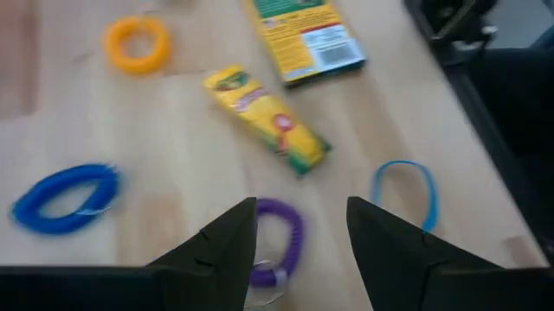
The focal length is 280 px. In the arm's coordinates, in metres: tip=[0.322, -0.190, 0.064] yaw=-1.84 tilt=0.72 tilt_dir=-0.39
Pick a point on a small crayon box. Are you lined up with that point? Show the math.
Small crayon box: at (237, 91)
Spot straight below the gripper: (282, 230)
Error right in the picture: about -0.033 m
Error up in the picture: about 0.089 m
Picture right, in the arm's axes = (cos(yaw), sin(yaw)) = (cos(-1.84), sin(-1.84)) = (-0.266, -0.964)
Picture up, in the arm's axes = (-sin(yaw), cos(yaw)) = (0.964, -0.266)
Move = error right * picture right + error up * picture up = -0.033 * (-0.266, -0.964) + 0.089 * (0.964, -0.266) = (0.095, 0.008) m
New position = tip + move = (0.322, -0.190) + (0.095, 0.008) = (0.417, -0.182) m
Length of the move = sqrt(0.095^2 + 0.008^2) = 0.095 m
Lined up (within 0.02 m)? 0.095 >= 0.02, so no
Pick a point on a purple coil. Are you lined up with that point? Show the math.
Purple coil: at (272, 206)
Spot straight below the gripper: (282, 230)
Error right in the picture: about -0.007 m
Error up in the picture: about 0.015 m
Picture right, in the arm's axes = (cos(yaw), sin(yaw)) = (cos(-1.84), sin(-1.84)) = (-0.266, -0.964)
Picture up, in the arm's axes = (-sin(yaw), cos(yaw)) = (0.964, -0.266)
Move = error right * picture right + error up * picture up = -0.007 * (-0.266, -0.964) + 0.015 * (0.964, -0.266) = (0.016, 0.003) m
New position = tip + move = (0.322, -0.190) + (0.016, 0.003) = (0.338, -0.187) m
Length of the move = sqrt(0.016^2 + 0.003^2) = 0.016 m
Lined up (within 0.02 m)? 0.016 < 0.02, so yes
